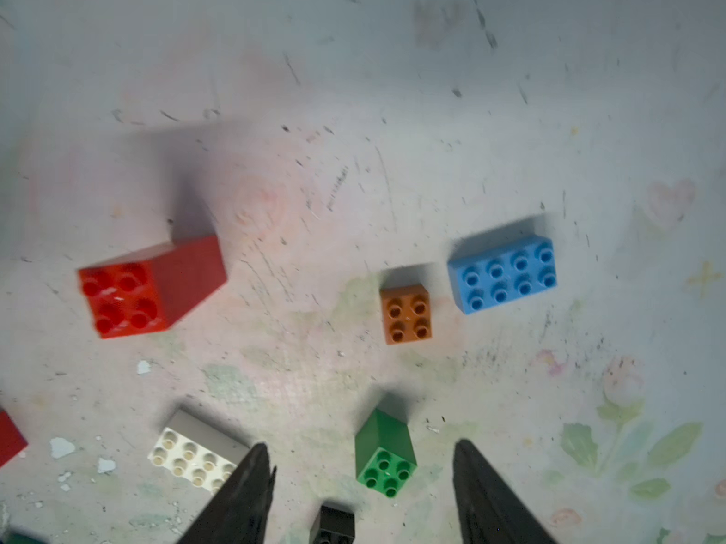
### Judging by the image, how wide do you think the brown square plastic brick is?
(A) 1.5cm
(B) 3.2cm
(B)

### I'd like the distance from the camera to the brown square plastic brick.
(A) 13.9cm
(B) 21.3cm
(B)

